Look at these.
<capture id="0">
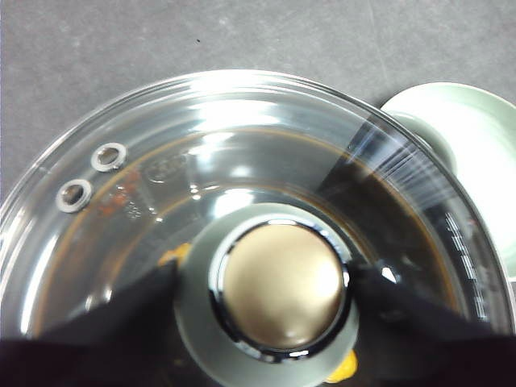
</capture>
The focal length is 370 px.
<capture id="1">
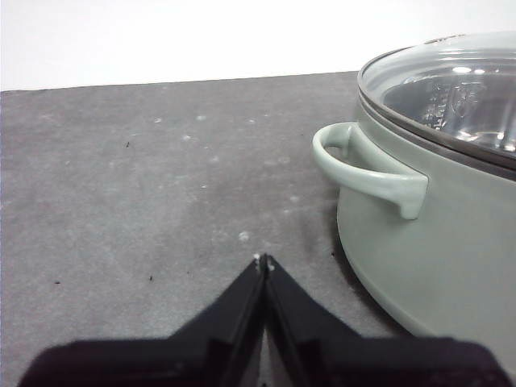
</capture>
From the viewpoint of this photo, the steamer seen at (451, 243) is 172mm away.
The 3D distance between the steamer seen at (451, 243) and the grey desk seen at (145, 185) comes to 321mm.
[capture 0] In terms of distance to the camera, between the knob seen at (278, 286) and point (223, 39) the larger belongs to point (223, 39).
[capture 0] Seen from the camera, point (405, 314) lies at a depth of 89mm.
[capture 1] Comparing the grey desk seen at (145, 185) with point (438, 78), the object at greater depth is the grey desk seen at (145, 185).
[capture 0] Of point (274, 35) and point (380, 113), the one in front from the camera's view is point (380, 113).
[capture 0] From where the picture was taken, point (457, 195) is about 192mm away.
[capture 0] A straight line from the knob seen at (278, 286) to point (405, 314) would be 39mm long.
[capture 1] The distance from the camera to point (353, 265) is 254mm.
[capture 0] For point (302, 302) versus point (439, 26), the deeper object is point (439, 26).
